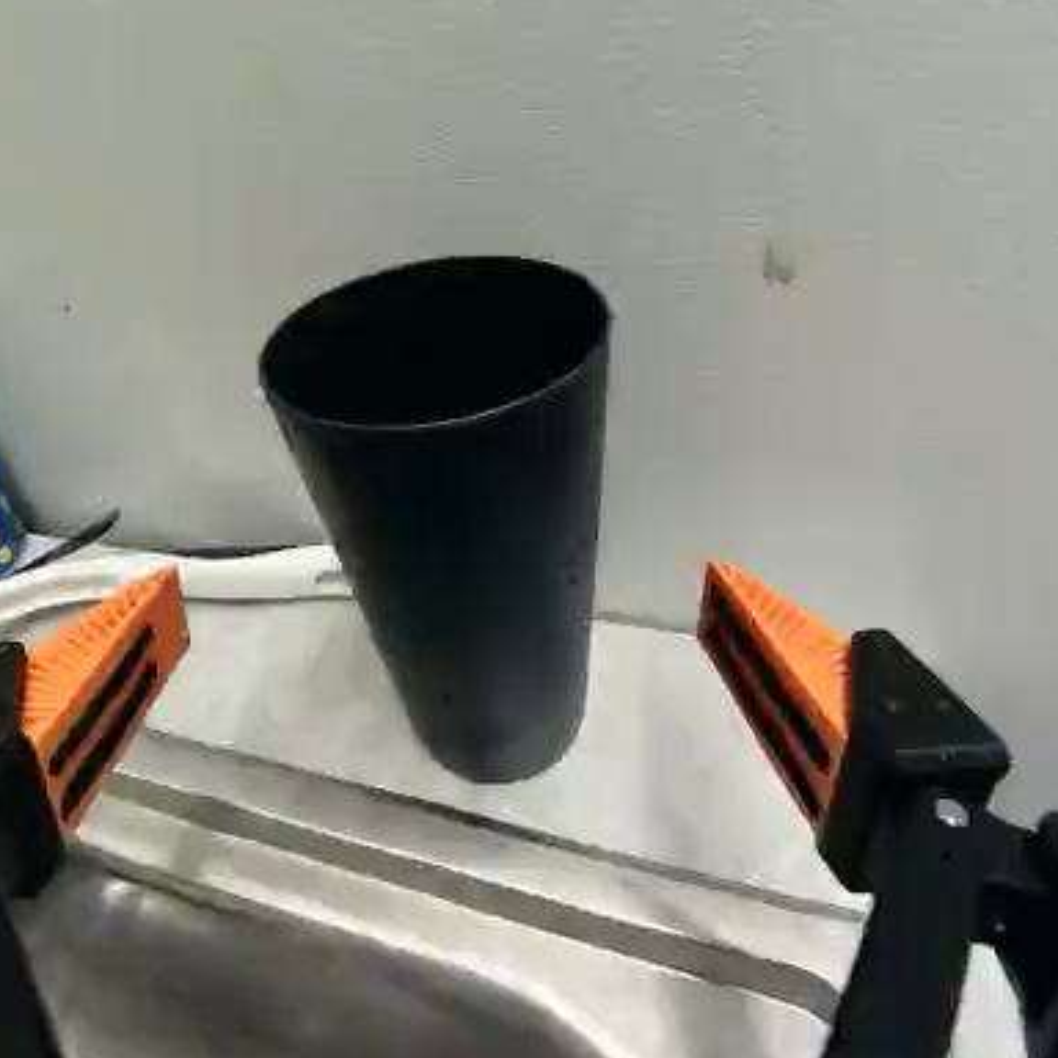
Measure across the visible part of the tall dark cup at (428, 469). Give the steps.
Physical size ~ 15.9 cm
Endpoints: (413, 727), (441, 259)
Apparent size = sqrt((441 - 413)**2 + (727 - 259)**2) = 469 px
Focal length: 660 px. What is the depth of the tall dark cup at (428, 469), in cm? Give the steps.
Distance = focal length * physical size / apparent size = 660 * 15.9 / 469 = 22.4 cm
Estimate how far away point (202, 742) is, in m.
0.27
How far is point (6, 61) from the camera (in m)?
0.22
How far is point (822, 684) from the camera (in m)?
0.13
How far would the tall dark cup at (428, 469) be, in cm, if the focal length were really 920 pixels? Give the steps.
Distance = focal length * physical size / apparent size = 920 * 15.9 / 469 = 31.2 cm
